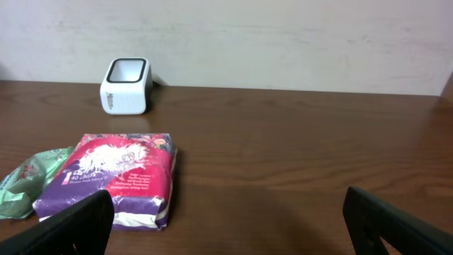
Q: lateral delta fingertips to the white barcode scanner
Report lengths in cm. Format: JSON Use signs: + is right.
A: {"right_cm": -19.6}
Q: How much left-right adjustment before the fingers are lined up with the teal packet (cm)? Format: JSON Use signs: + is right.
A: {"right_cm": -22.3}
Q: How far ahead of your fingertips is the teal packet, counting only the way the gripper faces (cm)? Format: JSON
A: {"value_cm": 12.8}
